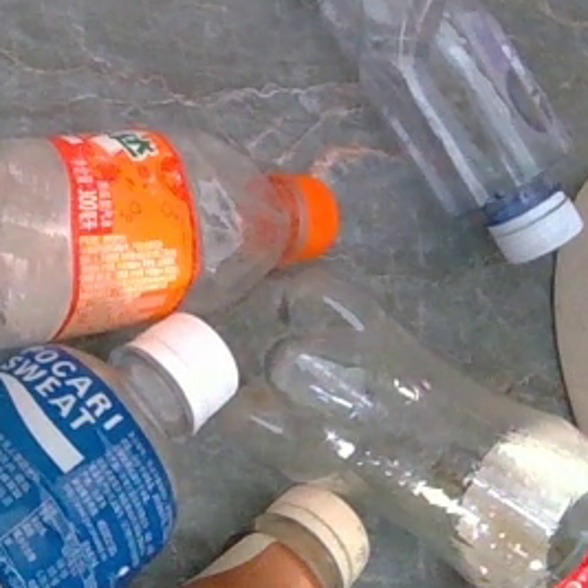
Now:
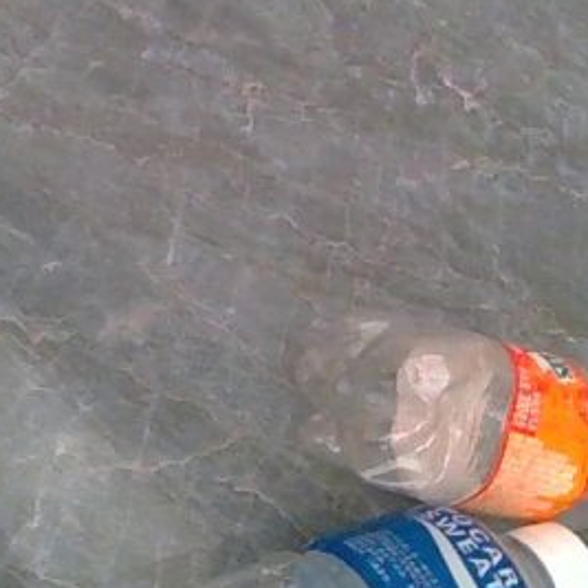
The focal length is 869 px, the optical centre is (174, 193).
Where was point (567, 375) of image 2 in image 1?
[146, 149]
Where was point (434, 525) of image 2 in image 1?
[12, 375]
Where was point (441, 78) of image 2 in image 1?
out of view
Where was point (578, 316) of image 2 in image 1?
[192, 75]
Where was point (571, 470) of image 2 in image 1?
[170, 253]
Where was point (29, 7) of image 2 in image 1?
out of view
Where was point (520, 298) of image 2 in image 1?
[121, 75]
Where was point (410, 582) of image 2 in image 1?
out of view
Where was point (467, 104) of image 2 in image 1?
out of view
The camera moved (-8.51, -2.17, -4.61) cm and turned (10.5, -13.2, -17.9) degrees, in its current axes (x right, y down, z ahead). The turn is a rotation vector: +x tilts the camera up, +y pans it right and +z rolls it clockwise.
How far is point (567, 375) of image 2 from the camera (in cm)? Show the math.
Same point in image 1: (146, 149)
Lens distortion: small
With the camera's turn undone = (146, 149) rotated by (-10.5, 13.2, 17.9) degrees = (336, 333)
Shift in x = 336 − 567 = -231 px
Pixels from centre = 336 − 174 = 162 px
Depth = (focal length × move right − pixels from centre × move ahead) ÷ shift = (869 × (-8.51) − 162 × (-4.61)) ÷ (-231) = (-7395.19 − (-746.82)) ÷ (-231) = -6648.37 ÷ (-231) = 28.8 cm
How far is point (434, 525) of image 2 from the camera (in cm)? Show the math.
Same point in image 1: (12, 375)
Lens distortion: small
With the camera's turn undone = (12, 375) rotated by (-10.5, 13.2, 17.9) degrees = (134, 511)
Shift in x = 134 − 434 = -300 px
Pixels from centre = 134 − 174 = -40 px
Depth = (focal length × move right − pixels from centre × move ahead) ÷ shift = (869 × (-8.51) − (-40) × (-4.61)) ÷ (-300) = (-7395.19 − 184.4) ÷ (-300) = -7579.59 ÷ (-300) = 25.3 cm
